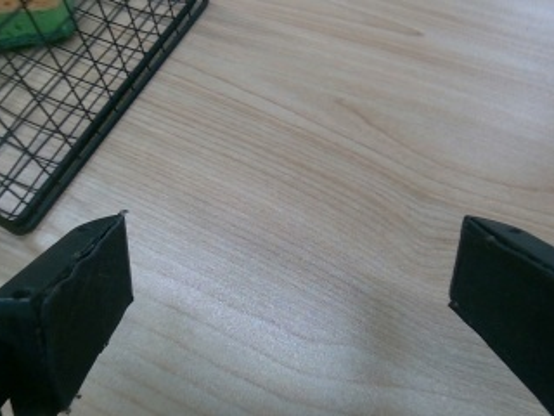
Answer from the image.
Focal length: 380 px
[INFO] lens-to-surface at [30, 120] distance: 15.2 centimeters
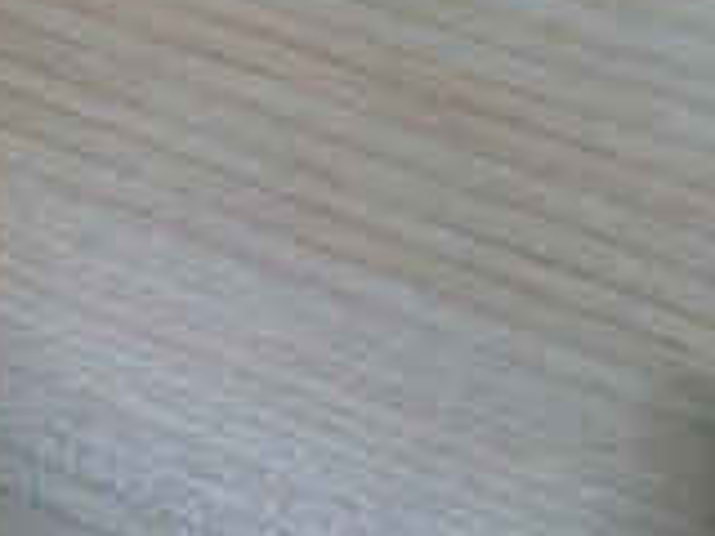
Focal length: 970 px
[INFO] lens-to-surface at [596, 238] distance: 11.6 centimeters
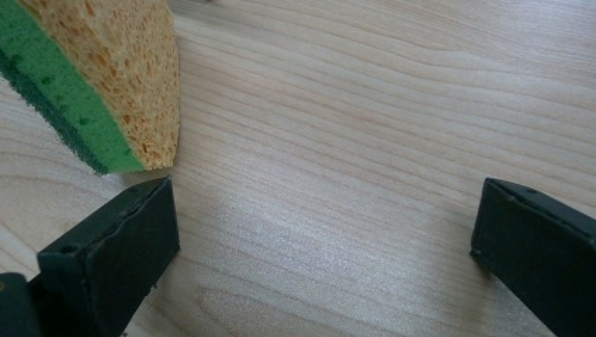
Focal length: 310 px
[INFO] lens-to-surface at [274, 187] distance: 10.6 centimeters
